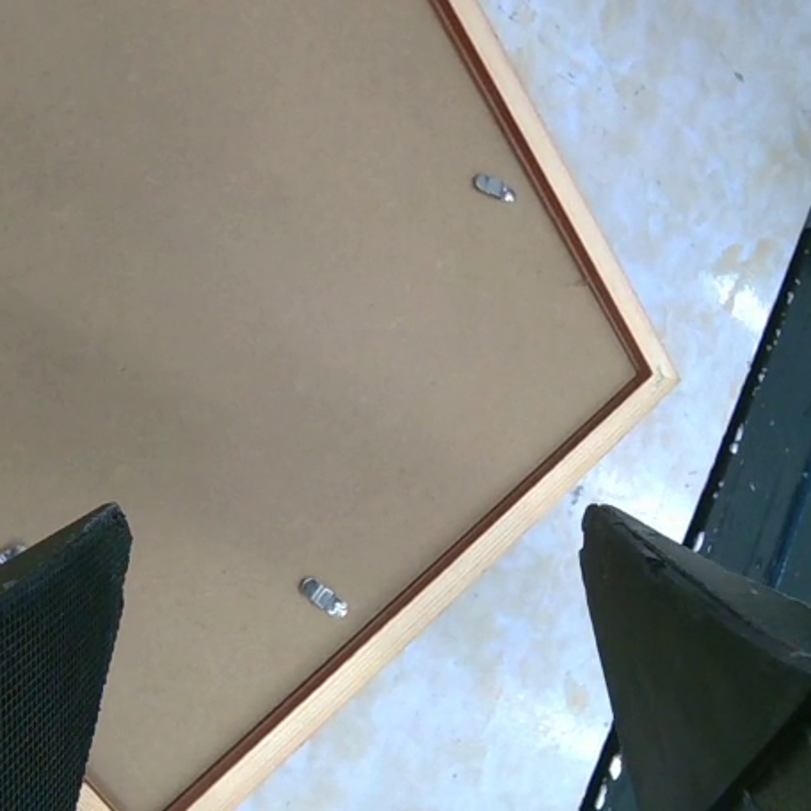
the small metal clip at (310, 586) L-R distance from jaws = 19 mm left
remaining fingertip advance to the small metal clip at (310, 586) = 72 mm
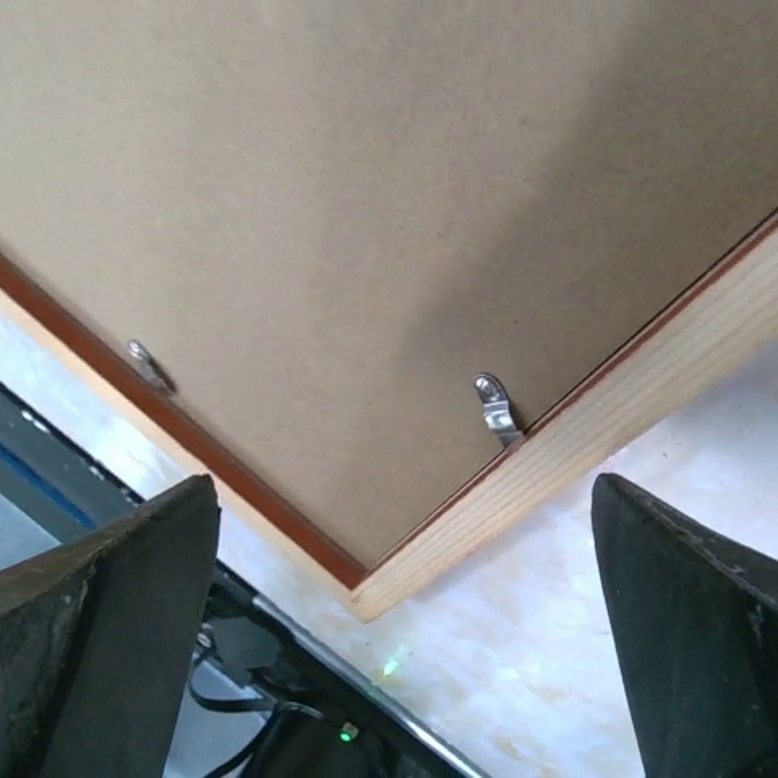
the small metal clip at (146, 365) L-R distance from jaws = 97 mm left
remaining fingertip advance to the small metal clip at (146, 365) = 94 mm
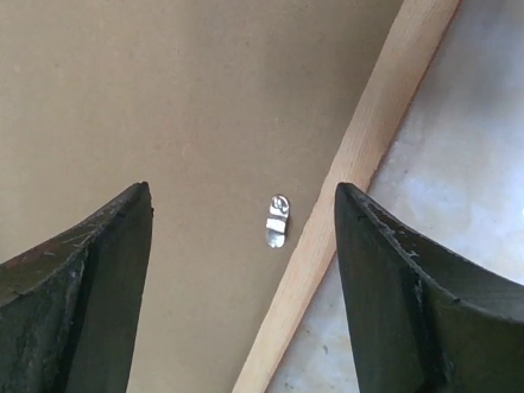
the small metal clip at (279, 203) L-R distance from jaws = 13 mm right
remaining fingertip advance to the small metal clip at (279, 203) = 27 mm
